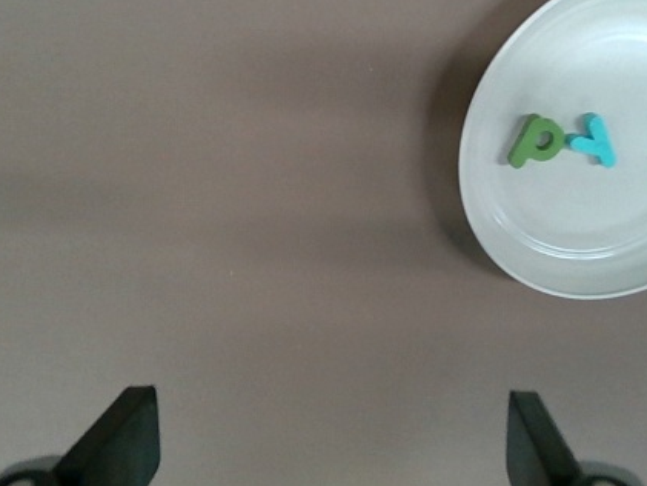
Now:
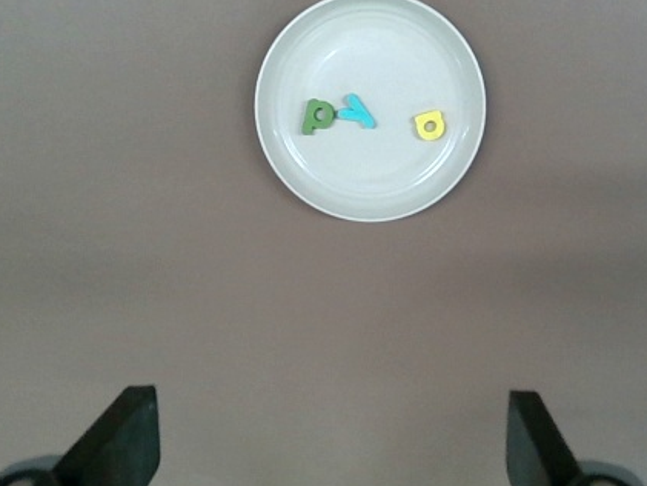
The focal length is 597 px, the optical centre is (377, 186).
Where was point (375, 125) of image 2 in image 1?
[613, 163]
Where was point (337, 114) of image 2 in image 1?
[568, 142]
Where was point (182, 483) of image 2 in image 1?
out of view
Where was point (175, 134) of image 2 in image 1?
[306, 141]
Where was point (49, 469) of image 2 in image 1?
on the gripper
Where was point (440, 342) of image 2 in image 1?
[597, 432]
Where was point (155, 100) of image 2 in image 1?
[283, 83]
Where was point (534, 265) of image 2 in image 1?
out of view
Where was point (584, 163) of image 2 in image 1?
out of view
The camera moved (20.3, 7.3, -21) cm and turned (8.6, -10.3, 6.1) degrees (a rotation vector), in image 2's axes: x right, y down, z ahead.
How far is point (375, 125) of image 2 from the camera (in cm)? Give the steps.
Same point in image 1: (613, 163)
Lens distortion: small
Without the rotation = (613, 163) rotated by (-8.6, 10.3, -6.1) degrees = (750, 221)
Disparity in x = 750 - 375 = 375 px
Pixels from centre = 750 - 377 = 373 px
Depth = (focal length × move right - pixels from centre × move ahead) / disparity = (597 × 20.3 - 373 × (-21)) / 375 = (12119.1 - (-7833)) / 375 = 19952.1 / 375 = 53.2 cm
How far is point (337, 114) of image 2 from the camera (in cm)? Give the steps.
Same point in image 1: (568, 142)
Lens distortion: small
Without the rotation = (568, 142) rotated by (-8.6, 10.3, -6.1) degrees = (693, 204)
Disparity in x = 693 - 337 = 356 px
Pixels from centre = 693 - 377 = 316 px
Depth = (focal length × move right - pixels from centre × move ahead) / disparity = (597 × 20.3 - 316 × (-21)) / 356 = (12119.1 - (-6636)) / 356 = 18755.1 / 356 = 52.7 cm
